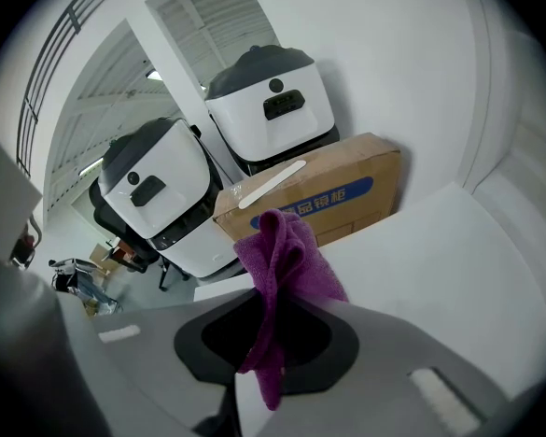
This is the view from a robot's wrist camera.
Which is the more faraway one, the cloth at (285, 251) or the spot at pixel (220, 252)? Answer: spot at pixel (220, 252)
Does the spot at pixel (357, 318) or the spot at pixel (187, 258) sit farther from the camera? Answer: spot at pixel (187, 258)
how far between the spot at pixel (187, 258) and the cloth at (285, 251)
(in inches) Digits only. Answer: 31
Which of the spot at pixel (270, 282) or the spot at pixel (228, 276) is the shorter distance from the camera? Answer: spot at pixel (270, 282)
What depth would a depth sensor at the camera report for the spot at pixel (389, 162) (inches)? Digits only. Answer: 13
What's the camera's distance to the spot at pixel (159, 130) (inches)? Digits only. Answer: 16
